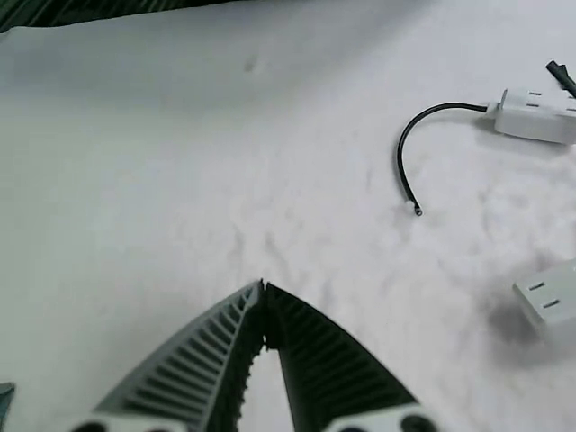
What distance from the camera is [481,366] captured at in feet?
0.58

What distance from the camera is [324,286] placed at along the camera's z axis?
0.685 feet

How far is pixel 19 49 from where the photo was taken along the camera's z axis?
37.0 centimetres

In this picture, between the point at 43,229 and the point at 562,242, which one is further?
the point at 43,229

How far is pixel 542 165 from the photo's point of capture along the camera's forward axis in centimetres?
21.9

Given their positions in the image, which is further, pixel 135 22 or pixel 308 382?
pixel 135 22

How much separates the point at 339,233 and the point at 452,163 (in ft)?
0.25

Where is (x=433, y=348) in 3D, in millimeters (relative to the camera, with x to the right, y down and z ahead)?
(69, 62, 185)

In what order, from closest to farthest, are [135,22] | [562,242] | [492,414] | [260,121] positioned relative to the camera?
[492,414], [562,242], [260,121], [135,22]

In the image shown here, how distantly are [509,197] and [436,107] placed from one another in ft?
0.23

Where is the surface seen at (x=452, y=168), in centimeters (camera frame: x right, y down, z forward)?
(9.6, -2.4, 22.8)

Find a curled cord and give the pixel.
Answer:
(400, 148)

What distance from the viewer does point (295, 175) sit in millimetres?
248

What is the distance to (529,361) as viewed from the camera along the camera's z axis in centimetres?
17.6

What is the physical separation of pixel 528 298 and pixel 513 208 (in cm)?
5.2

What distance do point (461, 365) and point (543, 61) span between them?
19.8 cm

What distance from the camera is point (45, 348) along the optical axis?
21.9 centimetres

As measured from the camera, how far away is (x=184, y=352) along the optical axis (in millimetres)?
95
